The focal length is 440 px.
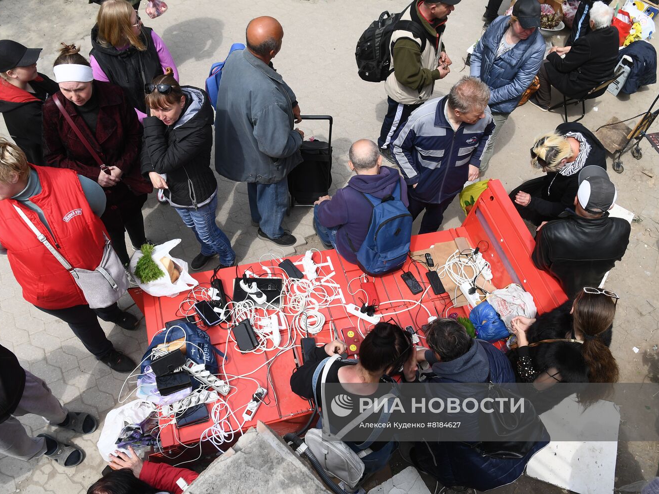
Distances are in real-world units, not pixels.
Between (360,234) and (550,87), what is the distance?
4574mm

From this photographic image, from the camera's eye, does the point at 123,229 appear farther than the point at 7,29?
No

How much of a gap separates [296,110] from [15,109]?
86.5 inches

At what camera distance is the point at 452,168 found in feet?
12.8

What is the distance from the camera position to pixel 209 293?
359 centimetres

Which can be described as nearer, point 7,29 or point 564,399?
point 564,399

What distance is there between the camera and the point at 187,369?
298 cm

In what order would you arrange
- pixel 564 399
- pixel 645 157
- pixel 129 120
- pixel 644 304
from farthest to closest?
pixel 645 157 → pixel 644 304 → pixel 129 120 → pixel 564 399

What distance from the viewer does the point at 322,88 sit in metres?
6.37

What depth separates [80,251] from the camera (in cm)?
282

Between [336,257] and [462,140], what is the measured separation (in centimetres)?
146

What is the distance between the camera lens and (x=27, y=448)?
3102 millimetres

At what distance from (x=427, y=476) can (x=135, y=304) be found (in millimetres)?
3111

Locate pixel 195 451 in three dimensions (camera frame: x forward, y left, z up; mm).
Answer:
(3081, 950, -1447)

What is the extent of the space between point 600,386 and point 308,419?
189 centimetres

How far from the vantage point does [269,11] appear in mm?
7311

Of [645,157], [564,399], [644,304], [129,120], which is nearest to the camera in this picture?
[564,399]

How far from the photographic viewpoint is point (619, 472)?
371 cm

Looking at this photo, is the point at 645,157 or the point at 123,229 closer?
the point at 123,229

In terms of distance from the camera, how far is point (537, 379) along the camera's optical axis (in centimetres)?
278

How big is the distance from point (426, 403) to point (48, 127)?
331cm

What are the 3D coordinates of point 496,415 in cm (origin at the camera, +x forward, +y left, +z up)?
(261, -99, -99)

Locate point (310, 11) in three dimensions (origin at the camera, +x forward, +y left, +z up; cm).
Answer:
(746, 32, 402)
